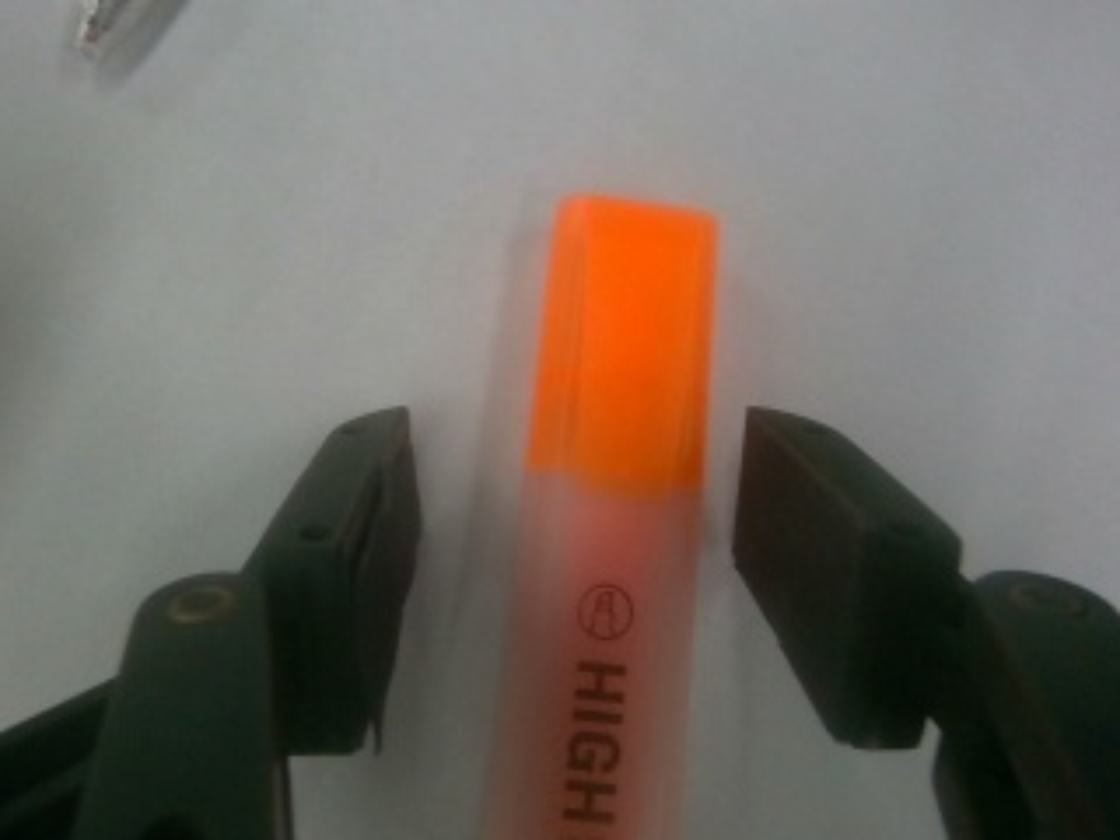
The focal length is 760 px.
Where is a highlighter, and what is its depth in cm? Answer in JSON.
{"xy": [593, 691], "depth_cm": 9.3}
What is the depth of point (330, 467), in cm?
8.0
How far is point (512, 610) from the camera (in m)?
0.104
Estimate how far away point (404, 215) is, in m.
0.118
